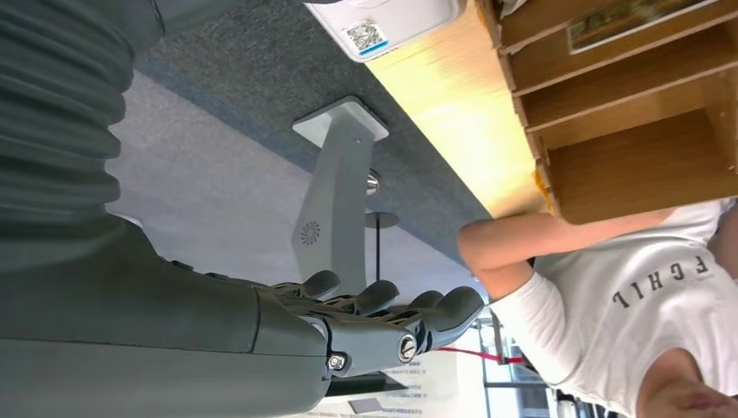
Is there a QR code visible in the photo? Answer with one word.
Yes

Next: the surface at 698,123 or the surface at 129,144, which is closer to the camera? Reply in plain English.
The nearer one is the surface at 698,123.

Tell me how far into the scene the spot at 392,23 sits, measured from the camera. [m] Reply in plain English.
Its depth is about 0.238 m.

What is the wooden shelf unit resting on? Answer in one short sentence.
The wooden shelf unit is on a light wooden table.

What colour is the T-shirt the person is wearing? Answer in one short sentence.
The T-shirt is white.

